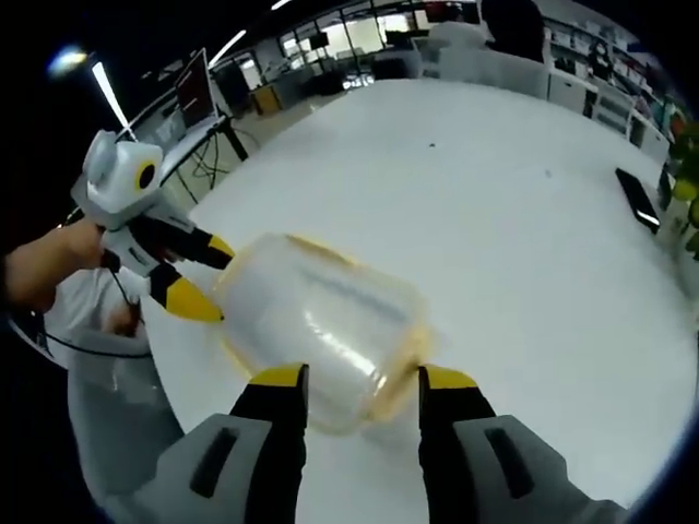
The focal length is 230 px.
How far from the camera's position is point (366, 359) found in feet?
0.540

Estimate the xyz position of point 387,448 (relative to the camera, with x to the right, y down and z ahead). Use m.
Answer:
(0.023, 0.147, 0.142)

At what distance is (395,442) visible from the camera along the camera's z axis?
14.3cm

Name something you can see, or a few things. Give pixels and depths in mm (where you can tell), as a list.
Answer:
- phone [636, 199]
- container [322, 322]: 190 mm

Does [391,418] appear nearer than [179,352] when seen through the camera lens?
Yes

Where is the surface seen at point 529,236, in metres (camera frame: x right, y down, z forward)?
(0.196, -0.033, 0.212)

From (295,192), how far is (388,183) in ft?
0.517

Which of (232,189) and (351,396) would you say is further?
(232,189)

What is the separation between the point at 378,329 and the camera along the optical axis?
179mm

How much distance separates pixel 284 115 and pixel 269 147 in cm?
374.7

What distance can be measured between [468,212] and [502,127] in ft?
1.019

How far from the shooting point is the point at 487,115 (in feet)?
1.327

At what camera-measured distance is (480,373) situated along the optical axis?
0.157 metres

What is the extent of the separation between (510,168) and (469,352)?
0.943 ft

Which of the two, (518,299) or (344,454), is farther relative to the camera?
(518,299)

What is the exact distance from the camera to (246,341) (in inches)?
8.50

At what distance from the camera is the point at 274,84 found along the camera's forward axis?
3228 millimetres

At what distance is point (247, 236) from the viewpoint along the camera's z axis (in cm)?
33.8
